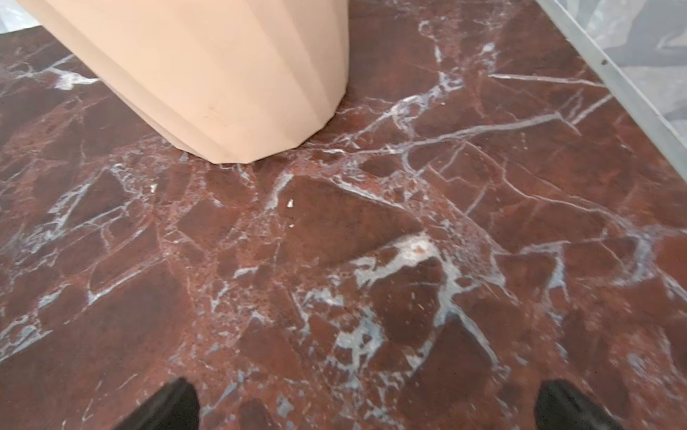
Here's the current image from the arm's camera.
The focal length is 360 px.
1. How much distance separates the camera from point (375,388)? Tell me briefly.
Somewhere near 18.5cm.
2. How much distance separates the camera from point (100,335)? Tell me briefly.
Somewhere near 21.9cm.
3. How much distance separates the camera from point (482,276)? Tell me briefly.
Somewhere near 20.3cm.
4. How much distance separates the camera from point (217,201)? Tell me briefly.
Somewhere near 25.2cm.
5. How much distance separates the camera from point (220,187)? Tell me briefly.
Somewhere near 25.6cm.
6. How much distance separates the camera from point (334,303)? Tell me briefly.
Somewhere near 20.8cm.
